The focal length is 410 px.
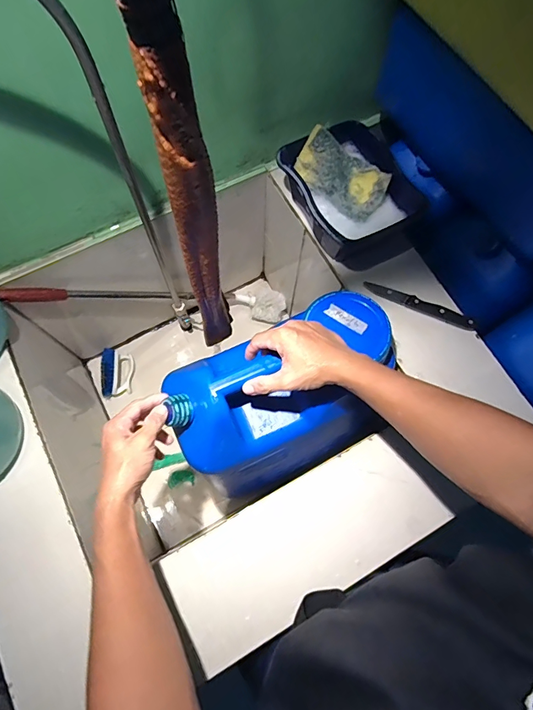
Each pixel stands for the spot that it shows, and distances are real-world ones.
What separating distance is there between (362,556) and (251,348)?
0.979 ft

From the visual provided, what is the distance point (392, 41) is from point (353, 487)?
1.994ft

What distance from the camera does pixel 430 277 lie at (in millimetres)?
645

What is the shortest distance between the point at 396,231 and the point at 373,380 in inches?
13.50

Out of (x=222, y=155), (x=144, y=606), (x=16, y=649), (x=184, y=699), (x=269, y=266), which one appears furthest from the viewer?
(x=269, y=266)

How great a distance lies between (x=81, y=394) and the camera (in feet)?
3.077

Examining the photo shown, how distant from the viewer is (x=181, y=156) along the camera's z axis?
0.945 feet

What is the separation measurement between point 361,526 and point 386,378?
21.7 centimetres

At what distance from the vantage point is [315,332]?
501 mm

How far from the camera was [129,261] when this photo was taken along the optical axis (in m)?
0.777

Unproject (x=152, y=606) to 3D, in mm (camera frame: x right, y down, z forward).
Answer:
(-104, 230, 373)

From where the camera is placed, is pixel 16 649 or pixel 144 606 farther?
pixel 16 649

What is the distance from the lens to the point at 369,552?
0.518 meters

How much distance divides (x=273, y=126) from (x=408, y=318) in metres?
0.383

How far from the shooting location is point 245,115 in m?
0.606

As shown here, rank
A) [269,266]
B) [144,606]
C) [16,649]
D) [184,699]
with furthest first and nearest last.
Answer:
[269,266] > [16,649] > [144,606] > [184,699]

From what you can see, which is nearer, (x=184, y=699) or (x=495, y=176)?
(x=184, y=699)

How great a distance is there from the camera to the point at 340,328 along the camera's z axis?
54.5 centimetres

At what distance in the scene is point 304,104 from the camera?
661 millimetres

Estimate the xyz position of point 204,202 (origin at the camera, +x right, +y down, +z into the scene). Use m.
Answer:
(-0.053, -0.129, 0.345)

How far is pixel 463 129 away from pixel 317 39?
24.4 centimetres

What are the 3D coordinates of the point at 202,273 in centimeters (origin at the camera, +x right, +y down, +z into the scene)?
(-6.8, -8.8, 44.0)

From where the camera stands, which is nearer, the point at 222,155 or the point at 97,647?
the point at 97,647
